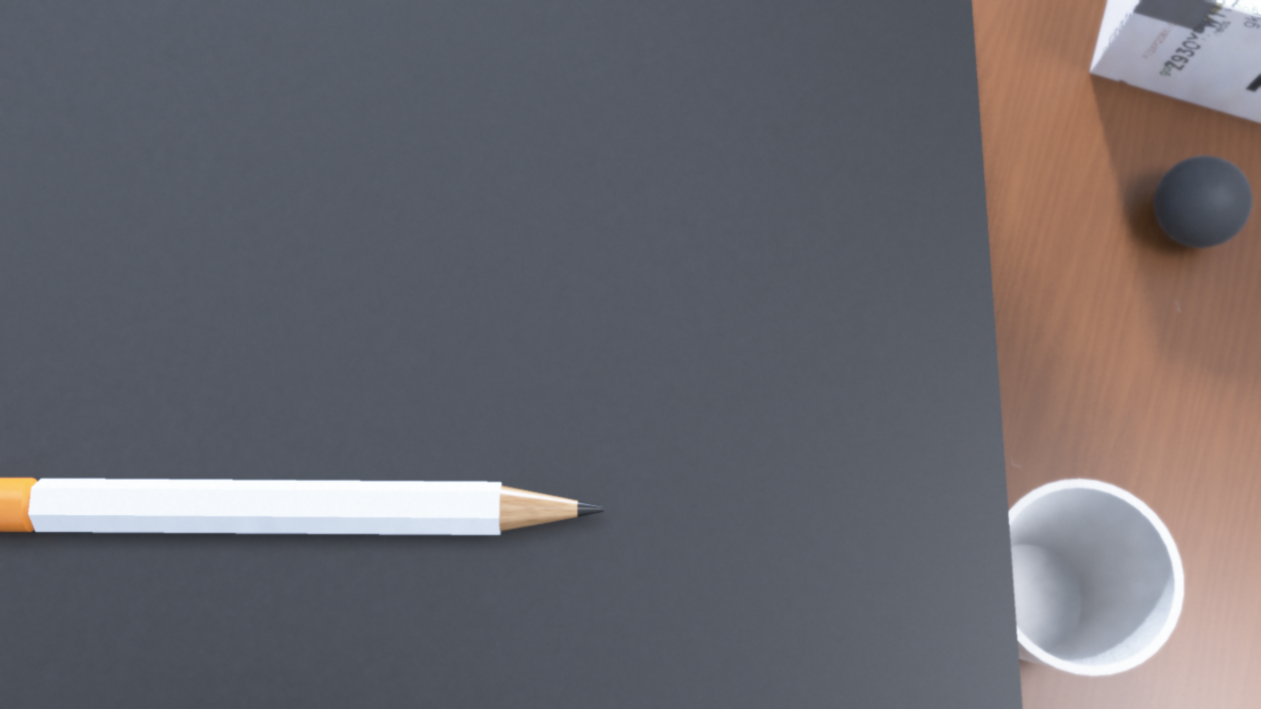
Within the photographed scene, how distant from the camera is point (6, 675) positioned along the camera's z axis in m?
0.210

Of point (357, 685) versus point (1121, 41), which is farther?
point (1121, 41)

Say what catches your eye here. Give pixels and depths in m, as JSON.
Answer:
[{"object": "ball", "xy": [1203, 201], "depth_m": 0.618}]

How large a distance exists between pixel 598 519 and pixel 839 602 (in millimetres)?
37

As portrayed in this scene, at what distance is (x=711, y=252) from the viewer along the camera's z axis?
230 mm

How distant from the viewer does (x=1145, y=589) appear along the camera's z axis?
555 millimetres

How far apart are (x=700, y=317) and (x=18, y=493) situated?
0.337ft

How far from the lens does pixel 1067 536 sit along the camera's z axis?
0.591m

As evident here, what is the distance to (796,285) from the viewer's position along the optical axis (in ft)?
0.750

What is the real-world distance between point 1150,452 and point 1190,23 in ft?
0.594

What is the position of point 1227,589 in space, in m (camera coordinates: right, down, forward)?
(0.248, 0.098, 0.612)

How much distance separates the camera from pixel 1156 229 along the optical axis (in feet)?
2.147

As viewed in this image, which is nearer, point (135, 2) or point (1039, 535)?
point (135, 2)

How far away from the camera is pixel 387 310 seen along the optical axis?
0.741 feet

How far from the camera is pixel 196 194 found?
0.230m

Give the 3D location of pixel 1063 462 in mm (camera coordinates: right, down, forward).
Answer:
(184, 46, 625)

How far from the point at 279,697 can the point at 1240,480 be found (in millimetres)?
517

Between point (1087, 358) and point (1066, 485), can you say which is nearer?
point (1066, 485)
